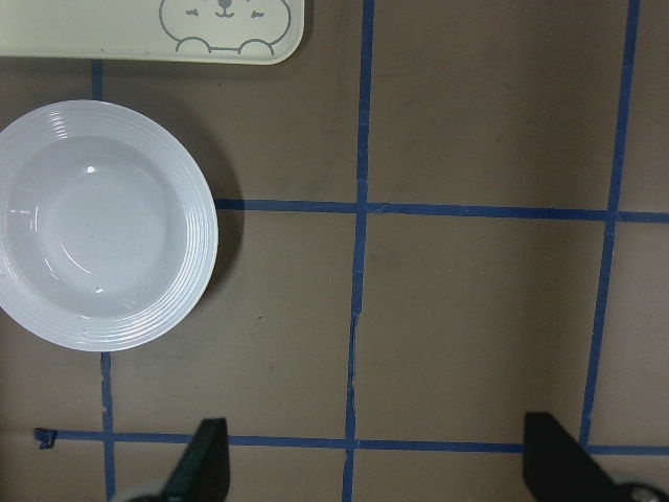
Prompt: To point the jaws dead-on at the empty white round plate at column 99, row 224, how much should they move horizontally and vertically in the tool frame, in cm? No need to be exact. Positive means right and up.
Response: -23, 6

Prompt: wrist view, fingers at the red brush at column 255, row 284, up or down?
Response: not in view

